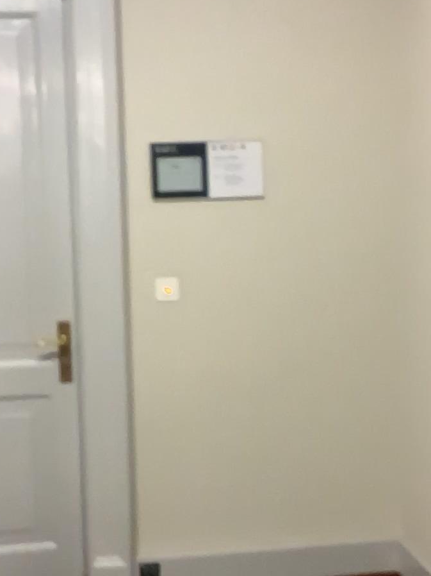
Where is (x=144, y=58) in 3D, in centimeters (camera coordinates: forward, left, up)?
(372, 26, 83)

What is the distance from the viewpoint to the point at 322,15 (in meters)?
3.81

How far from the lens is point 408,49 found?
384 centimetres

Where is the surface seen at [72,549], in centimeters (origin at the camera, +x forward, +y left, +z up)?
(399, 55, -101)

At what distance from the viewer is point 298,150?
12.6ft

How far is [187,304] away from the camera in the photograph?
3.84 m

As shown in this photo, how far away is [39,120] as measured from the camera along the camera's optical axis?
3.86 metres

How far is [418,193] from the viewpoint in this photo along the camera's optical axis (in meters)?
3.78

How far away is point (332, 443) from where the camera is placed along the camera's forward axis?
3.96 meters

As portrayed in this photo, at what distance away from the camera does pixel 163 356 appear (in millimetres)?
3838

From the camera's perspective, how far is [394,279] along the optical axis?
394 centimetres

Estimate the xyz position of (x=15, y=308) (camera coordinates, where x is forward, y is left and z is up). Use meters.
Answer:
(3.91, 0.76, -0.08)
